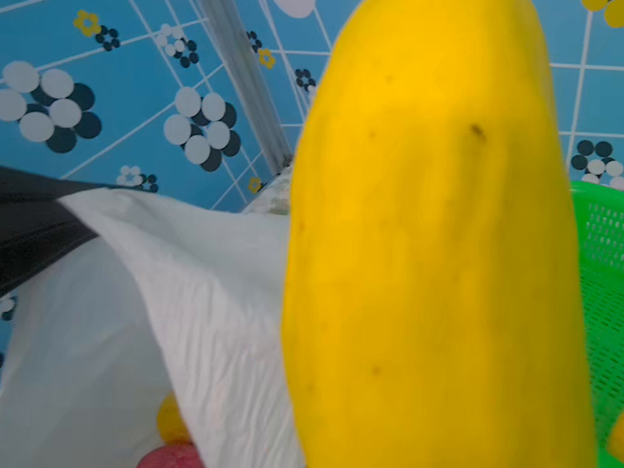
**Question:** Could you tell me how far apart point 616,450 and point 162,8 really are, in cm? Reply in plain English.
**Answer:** From point 616,450 to point 162,8 it is 79.5 centimeters.

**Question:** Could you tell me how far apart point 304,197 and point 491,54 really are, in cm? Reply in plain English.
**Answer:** From point 304,197 to point 491,54 it is 3.6 centimeters.

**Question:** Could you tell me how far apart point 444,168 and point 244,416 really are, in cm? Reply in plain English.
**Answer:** From point 444,168 to point 244,416 it is 17.4 centimeters.

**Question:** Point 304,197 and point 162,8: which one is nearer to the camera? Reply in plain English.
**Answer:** Of point 304,197 and point 162,8, the camera is closer to point 304,197.

